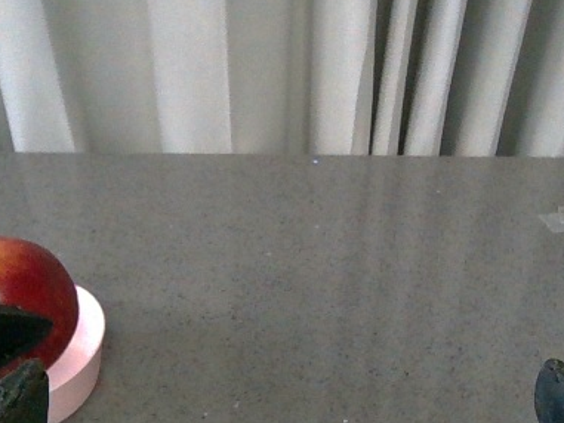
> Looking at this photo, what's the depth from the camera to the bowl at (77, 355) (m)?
Around 0.369 metres.
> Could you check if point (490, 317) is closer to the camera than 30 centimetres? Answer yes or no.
No.
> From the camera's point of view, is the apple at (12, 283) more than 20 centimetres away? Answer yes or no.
Yes.
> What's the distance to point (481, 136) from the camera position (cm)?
Around 71.5 centimetres.
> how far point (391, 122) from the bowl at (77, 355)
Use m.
Around 0.465 metres.
